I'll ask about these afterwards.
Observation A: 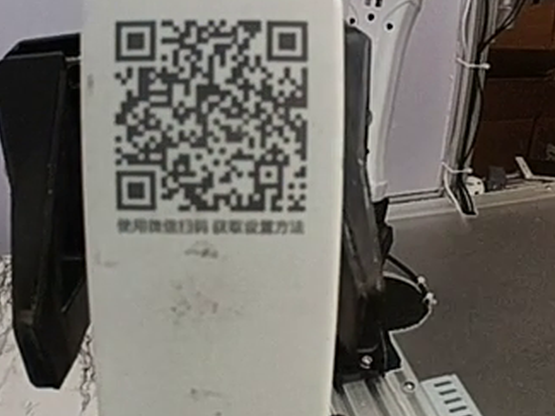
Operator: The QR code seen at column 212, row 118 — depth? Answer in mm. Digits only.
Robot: 74
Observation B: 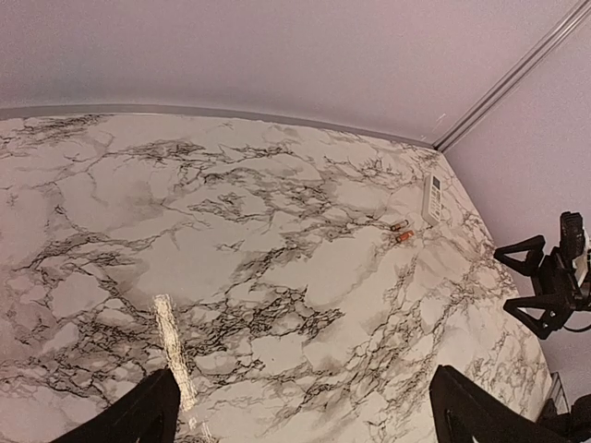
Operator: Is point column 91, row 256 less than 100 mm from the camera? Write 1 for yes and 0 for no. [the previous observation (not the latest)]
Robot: 1
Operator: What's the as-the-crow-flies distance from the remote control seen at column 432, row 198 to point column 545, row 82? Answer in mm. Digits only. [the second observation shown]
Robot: 467
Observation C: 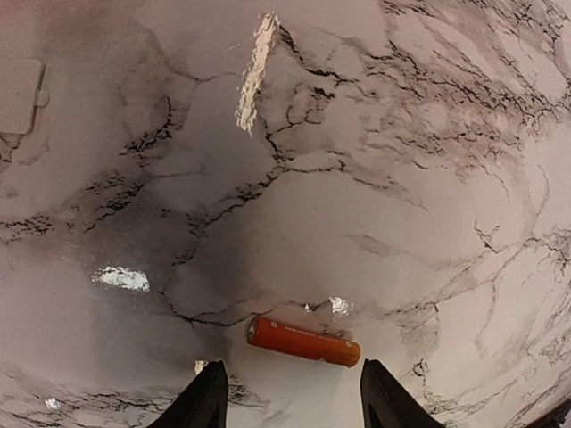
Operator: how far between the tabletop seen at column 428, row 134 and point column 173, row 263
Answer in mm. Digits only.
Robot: 99
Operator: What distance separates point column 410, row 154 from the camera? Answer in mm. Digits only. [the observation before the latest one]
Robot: 682
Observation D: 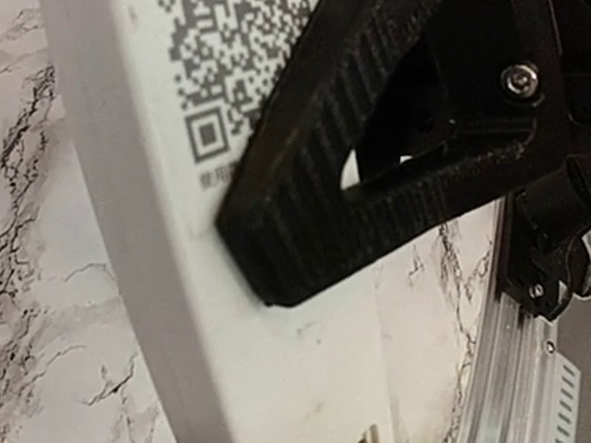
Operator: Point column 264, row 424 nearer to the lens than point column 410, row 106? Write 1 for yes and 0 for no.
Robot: 1
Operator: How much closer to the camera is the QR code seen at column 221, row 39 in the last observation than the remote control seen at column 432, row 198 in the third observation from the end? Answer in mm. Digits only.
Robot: 552
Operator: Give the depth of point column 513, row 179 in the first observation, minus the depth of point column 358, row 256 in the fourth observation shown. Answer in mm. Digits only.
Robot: 798
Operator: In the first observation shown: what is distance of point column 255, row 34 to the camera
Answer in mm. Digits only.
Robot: 72
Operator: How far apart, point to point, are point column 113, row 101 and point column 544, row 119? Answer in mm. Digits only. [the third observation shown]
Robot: 196
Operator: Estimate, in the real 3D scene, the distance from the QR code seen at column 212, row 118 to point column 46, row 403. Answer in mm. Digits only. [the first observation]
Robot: 477
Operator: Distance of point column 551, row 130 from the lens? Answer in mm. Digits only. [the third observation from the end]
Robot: 576
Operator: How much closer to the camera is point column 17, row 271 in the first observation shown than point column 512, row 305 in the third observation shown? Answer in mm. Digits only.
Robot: 49
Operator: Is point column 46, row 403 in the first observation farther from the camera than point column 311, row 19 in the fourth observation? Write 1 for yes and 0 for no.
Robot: 1
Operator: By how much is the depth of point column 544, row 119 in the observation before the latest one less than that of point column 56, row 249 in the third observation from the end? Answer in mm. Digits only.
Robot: 121
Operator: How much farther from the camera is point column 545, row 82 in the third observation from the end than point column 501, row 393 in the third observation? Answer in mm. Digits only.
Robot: 395
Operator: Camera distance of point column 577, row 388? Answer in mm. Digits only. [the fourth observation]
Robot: 388
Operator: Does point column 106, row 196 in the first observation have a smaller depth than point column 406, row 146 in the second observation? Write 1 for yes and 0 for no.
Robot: 1
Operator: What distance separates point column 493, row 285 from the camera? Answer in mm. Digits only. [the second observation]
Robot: 588
